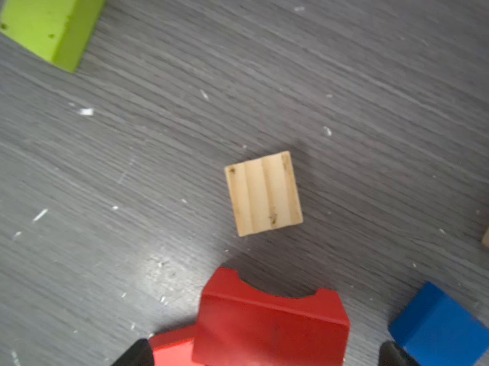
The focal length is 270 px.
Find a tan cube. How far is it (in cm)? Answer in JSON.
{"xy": [262, 180], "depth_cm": 11.5}
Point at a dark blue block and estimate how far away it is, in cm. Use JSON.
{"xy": [442, 335], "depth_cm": 11.3}
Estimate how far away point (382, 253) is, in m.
0.127
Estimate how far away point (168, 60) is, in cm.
13.0
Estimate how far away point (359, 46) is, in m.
0.121
